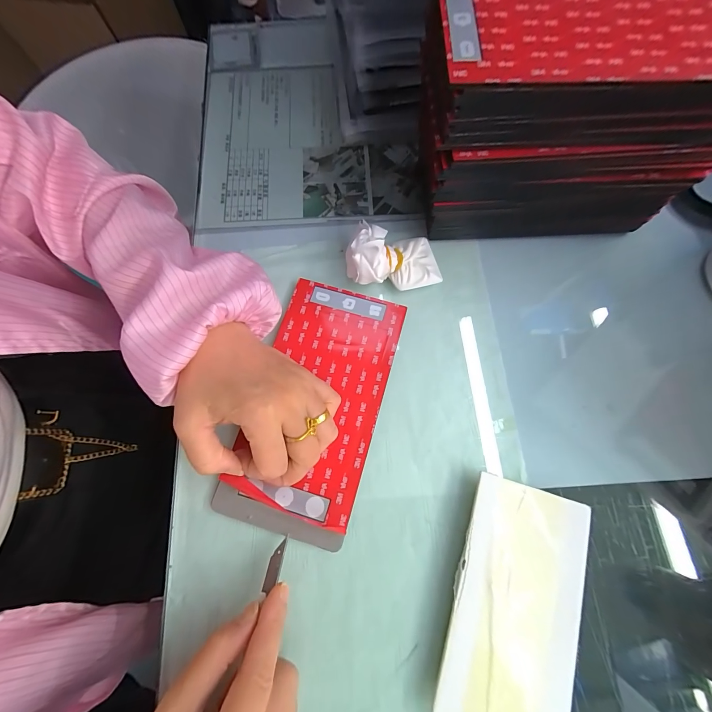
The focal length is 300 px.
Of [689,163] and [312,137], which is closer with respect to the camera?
[689,163]

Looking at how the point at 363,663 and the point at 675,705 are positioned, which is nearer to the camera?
the point at 363,663

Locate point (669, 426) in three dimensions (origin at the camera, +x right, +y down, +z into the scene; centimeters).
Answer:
(32.8, 7.4, 31.9)

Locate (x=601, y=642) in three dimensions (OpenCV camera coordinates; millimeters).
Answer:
(166, 193, 205)

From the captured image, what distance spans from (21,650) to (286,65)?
55.9 centimetres

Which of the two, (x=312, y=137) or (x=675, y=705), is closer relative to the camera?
(x=312, y=137)

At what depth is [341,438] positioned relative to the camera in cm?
23.6

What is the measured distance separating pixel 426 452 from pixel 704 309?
12.55 inches

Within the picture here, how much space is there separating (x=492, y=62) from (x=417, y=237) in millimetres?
131

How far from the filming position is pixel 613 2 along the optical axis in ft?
0.60

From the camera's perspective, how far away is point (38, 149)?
0.683 ft

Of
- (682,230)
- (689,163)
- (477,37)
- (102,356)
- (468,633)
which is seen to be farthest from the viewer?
(102,356)

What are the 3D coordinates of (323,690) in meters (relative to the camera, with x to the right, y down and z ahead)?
(-0.022, 0.222, 0.202)

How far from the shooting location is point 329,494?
0.23 meters

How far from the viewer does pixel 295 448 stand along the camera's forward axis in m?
0.20

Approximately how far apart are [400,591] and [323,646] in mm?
62

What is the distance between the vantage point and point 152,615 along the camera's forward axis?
0.28m

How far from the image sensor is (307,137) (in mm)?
327

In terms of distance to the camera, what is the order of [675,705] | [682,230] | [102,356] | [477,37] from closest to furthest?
[477,37] < [682,230] < [102,356] < [675,705]

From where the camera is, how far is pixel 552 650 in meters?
0.20

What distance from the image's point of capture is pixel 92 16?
32.53 inches

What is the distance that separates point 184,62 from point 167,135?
7.34 inches

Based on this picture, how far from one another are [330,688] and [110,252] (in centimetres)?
33.5
